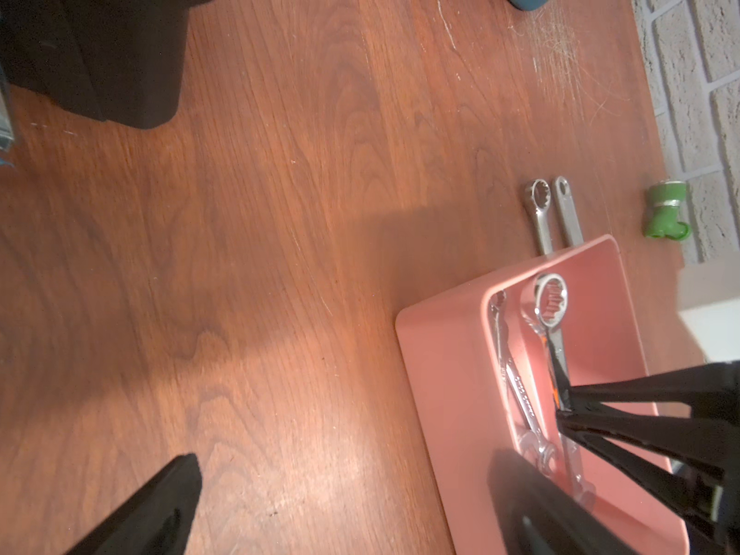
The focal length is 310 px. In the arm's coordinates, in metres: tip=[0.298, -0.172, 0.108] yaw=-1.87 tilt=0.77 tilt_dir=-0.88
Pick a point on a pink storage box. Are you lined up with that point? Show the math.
Pink storage box: pixel (461, 390)
Where the gripper would land if lowered straight down: (271, 399)
Offset right in the image ≈ 0.094 m
Offset up in the image ≈ 0.005 m
Image right, in the arm's axes = (cos(yaw), sin(yaw)) = (cos(-1.87), sin(-1.87)) = (-0.295, -0.956)
Image up, in the arm's axes = (-sin(yaw), cos(yaw)) = (0.956, -0.295)
Move = offset right × image right + offset up × image up = 0.094 × (-0.295, -0.956) + 0.005 × (0.956, -0.295) = (-0.023, -0.091) m
Goal = tip + move = (0.298, -0.172) + (-0.023, -0.091) = (0.275, -0.263) m
Length of the move = √((-0.023)² + (-0.091)²) = 0.094 m
Lined up (within 0.02 m)? 0.094 ≥ 0.02, so no
